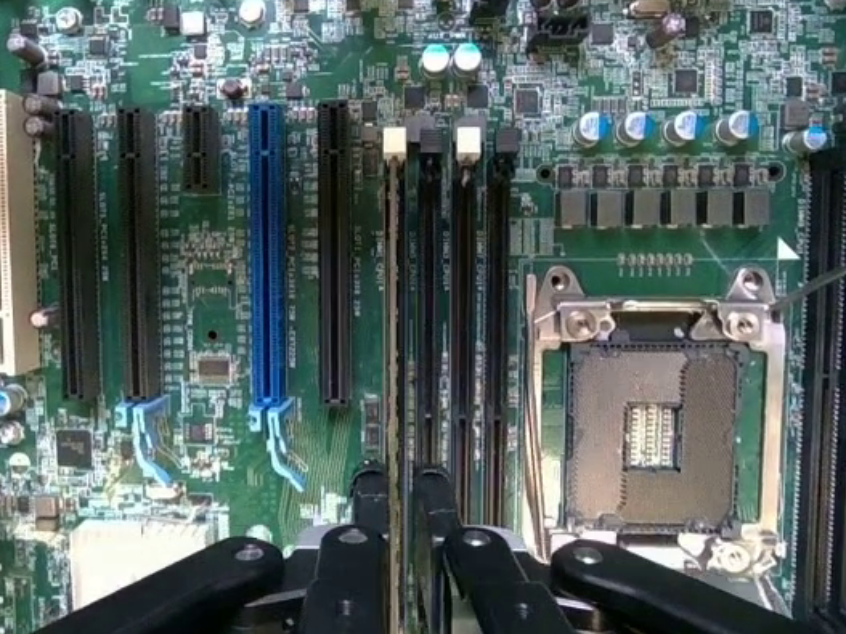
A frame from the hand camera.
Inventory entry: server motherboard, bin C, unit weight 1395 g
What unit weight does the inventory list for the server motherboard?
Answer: 1395 g
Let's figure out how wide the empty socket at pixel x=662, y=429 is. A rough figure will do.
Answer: 5 centimeters, roughly.
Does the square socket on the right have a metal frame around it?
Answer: Yes, a silvery metal frame surrounds it.
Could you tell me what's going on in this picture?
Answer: A black gripper is reaching over a green circuit board and appears to be holding a thin stick upright near a row of long slots. The board is crowded with expansion slots, capacitors and small chips.
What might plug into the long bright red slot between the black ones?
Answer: That slot is blue, not red.
